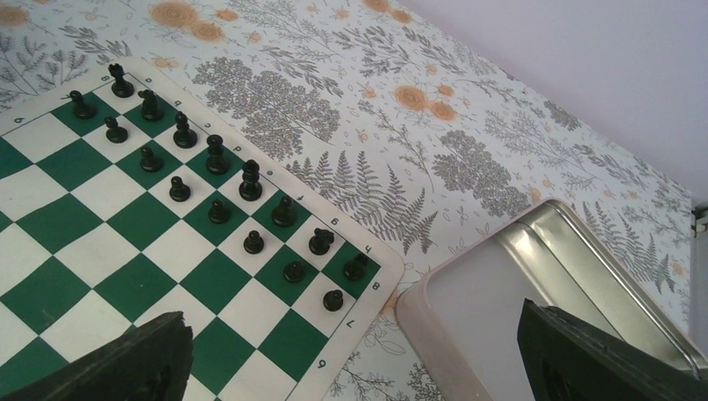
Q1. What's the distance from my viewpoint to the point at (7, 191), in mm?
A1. 258 mm.

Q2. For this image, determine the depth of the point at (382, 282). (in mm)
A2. 300 mm.

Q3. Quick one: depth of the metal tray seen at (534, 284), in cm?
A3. 33.9 cm.

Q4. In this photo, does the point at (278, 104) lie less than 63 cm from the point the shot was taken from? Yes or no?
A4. Yes.

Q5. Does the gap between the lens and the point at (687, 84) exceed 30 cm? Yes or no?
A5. Yes.

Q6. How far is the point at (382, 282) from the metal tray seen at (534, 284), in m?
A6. 0.153 m.

